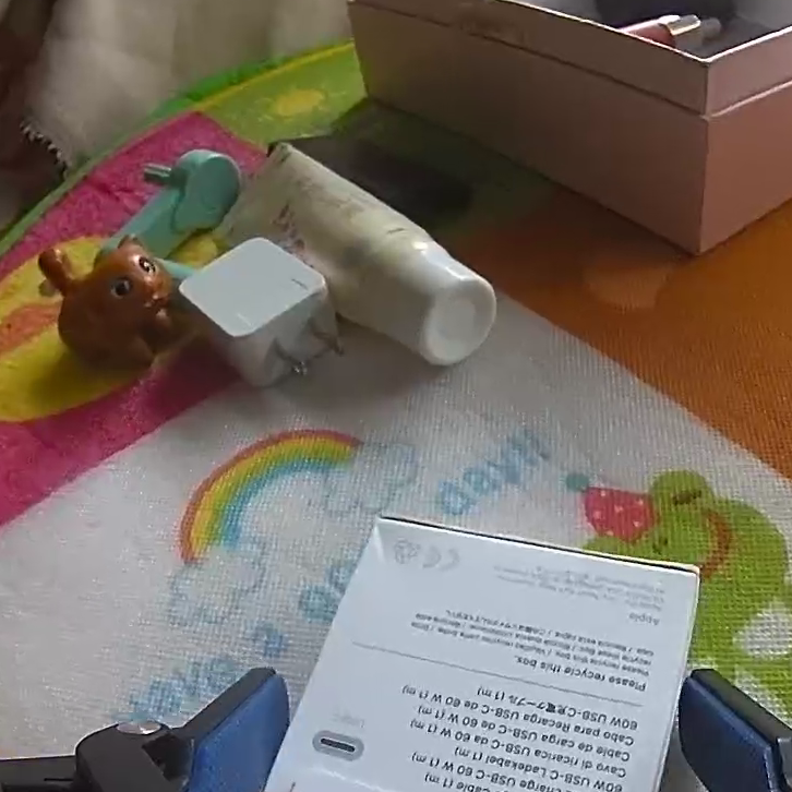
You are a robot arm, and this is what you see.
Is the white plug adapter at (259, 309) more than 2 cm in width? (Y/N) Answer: Y
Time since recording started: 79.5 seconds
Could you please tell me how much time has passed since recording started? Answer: It has been 79.5 seconds since recording started.
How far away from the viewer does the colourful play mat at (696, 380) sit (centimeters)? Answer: 21.8
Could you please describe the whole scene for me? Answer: A brightly printed mat with a rainbow and a green cartoon character covers the surface, and several small items are grouped on it, including a brown toy animal, a white plug adapter, a white tube and a teal object. A pink box stands at the back on the right. In the foreground, a white cable box with printed text lies between the blue-padded jaws of a gripper.
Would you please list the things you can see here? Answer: I can see a brown toy animal, a white plug adapter, a white tube, a teal object, a dark object, a pink box and a white cable box on a colourful mat.
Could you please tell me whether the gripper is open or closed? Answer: It is open.
